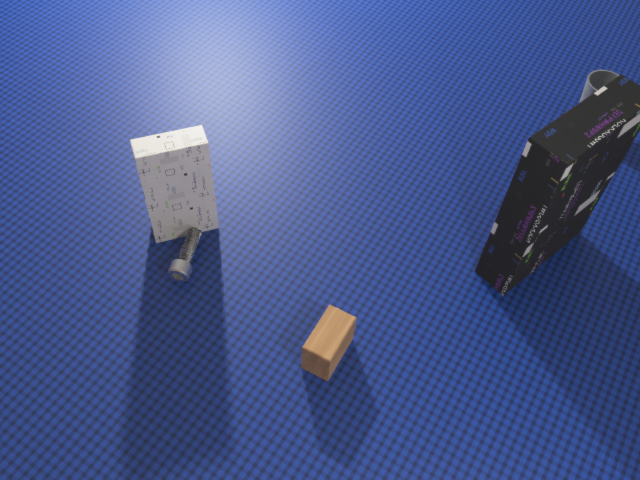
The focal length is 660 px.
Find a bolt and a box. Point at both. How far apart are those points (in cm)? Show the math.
Bolt: at (185, 256), depth ≈ 94.7 cm
Box: at (560, 182), depth ≈ 76.8 cm
Difference across the image ≈ 47.8 cm
Depth difference = 94.7 − 76.8 = 17.9 cm
Straight-line distance = √(difference across the image² + depth difference²) = √(47.8² + 17.9²) = 51.0 cm
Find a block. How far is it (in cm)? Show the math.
Position in the image: (328, 342)
Edges: (310, 371), (345, 312)
Apparent size = √((345 − 310)² + (371 − 312)²) = 69 px
Physical size ≈ 8.9 cm
Distance = focal length × physical size ÷ apparent size = 660 × 8.9 ÷ 69 = 85.1 cm
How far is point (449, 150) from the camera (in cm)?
113.4
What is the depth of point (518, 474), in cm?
80.5
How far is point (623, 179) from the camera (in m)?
1.11
